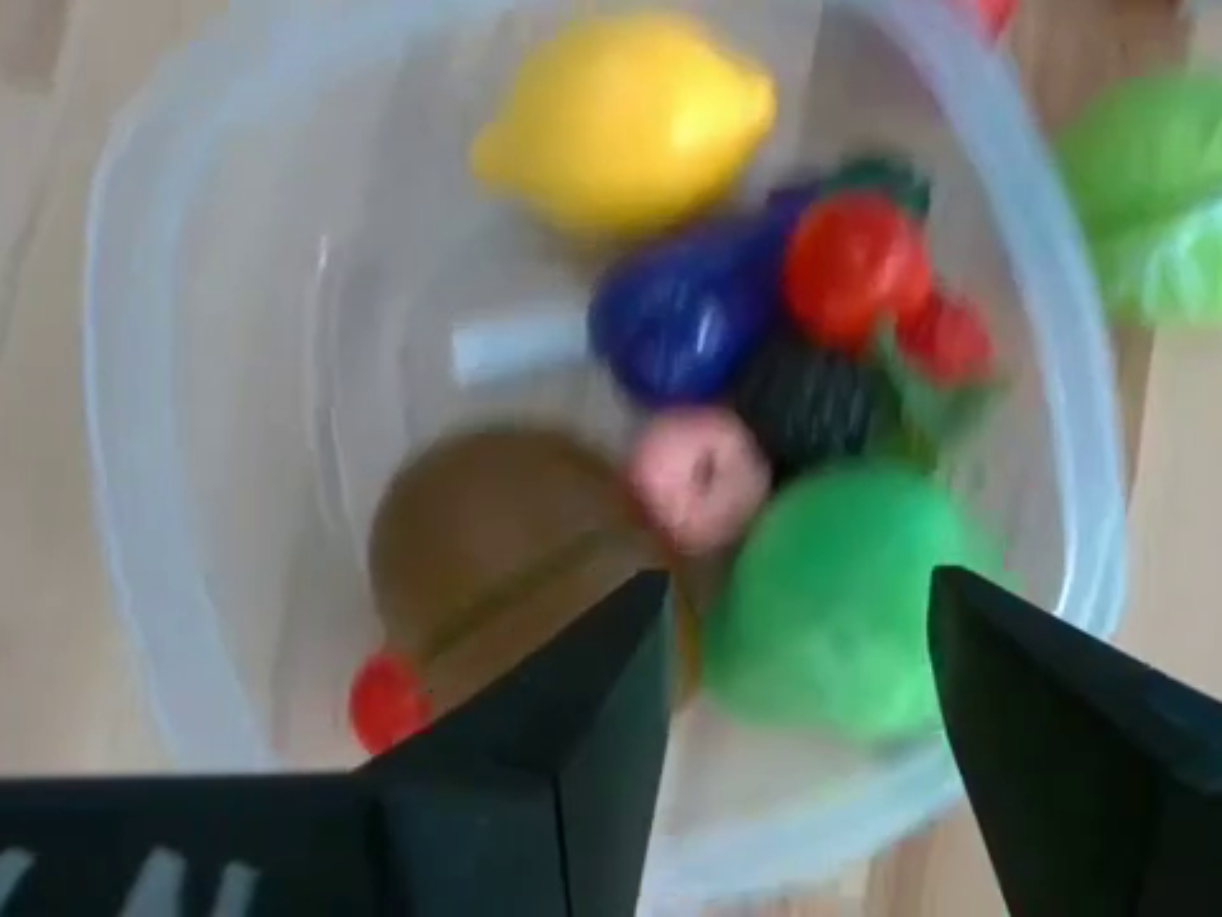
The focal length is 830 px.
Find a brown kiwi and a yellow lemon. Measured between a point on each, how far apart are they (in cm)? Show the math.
Brown kiwi: pixel (502, 551), depth ≈ 13.6 cm
Yellow lemon: pixel (625, 115), depth ≈ 15.1 cm
Gap across the image ≈ 8.0 cm
Depth gap = 15.1 − 13.6 = 1.5 cm
Distance = √(gap across the image² + depth gap²) = √(8.0² + 1.5²) = 8.1 cm
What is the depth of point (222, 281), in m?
0.188
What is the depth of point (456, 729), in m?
0.064
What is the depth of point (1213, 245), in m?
0.151
